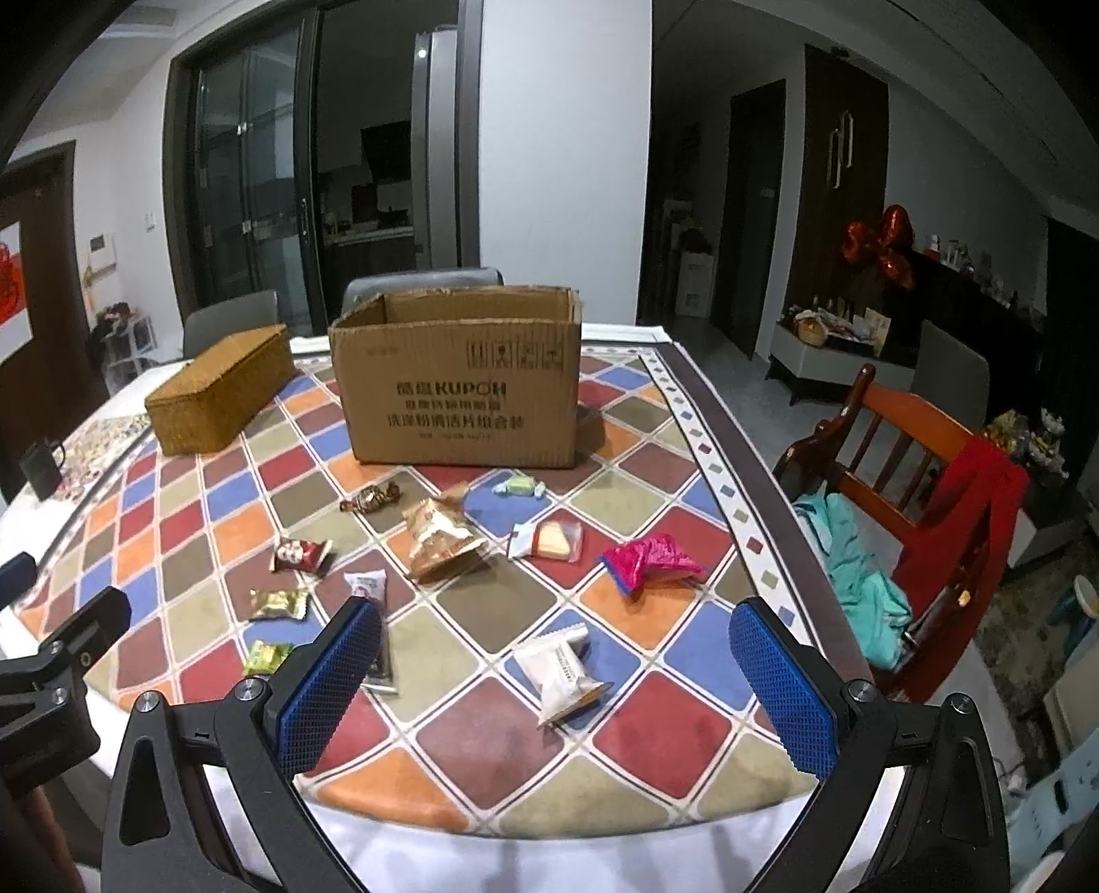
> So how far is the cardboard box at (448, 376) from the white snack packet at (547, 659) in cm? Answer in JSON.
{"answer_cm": 24.2}
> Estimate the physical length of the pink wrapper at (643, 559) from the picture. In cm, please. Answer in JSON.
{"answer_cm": 5.7}
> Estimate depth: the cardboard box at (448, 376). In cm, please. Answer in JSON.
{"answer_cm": 35.0}
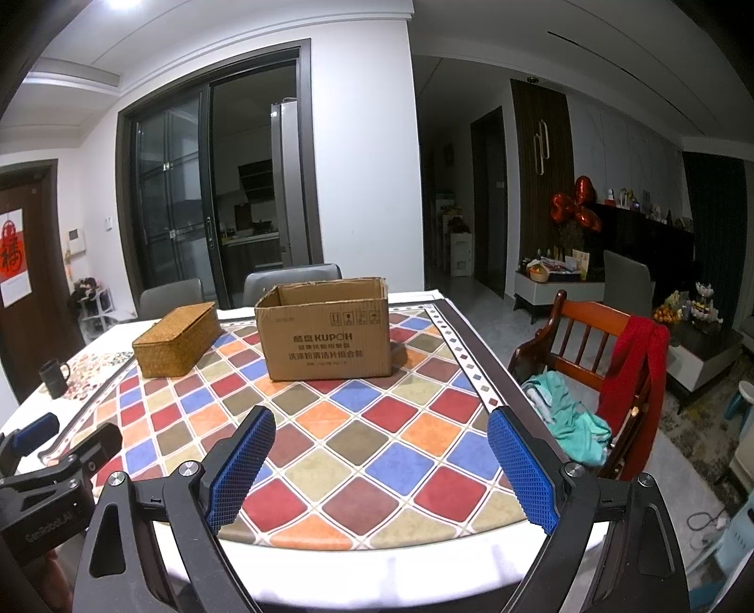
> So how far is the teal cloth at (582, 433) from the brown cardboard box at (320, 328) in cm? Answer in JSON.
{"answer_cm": 61.7}
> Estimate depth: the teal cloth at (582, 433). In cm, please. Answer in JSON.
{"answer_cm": 52.1}
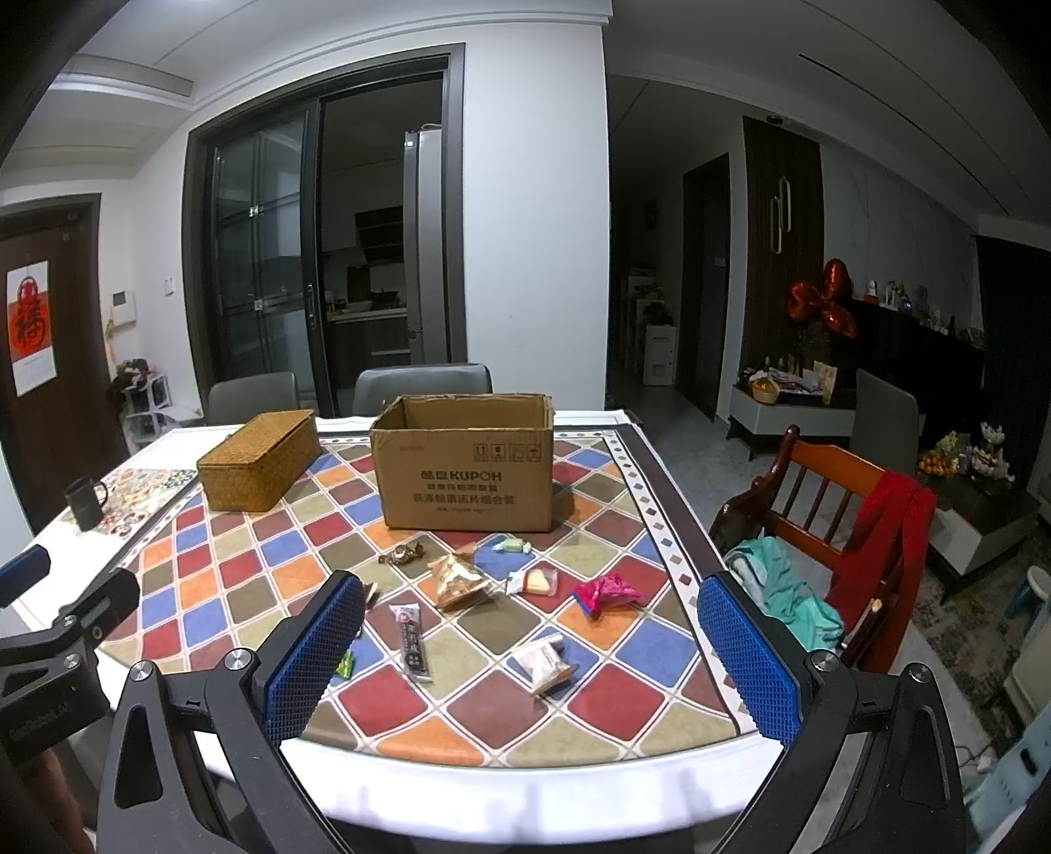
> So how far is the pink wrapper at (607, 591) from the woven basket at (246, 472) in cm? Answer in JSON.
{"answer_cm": 56.0}
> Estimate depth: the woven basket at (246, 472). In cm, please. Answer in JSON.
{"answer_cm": 52.9}
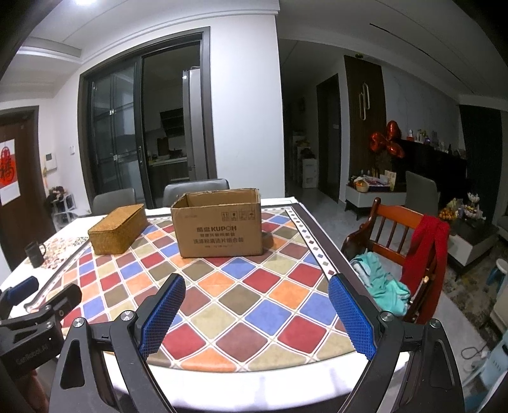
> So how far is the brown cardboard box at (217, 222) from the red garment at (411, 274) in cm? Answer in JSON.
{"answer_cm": 68.5}
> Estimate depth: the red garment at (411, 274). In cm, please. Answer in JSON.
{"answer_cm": 52.4}
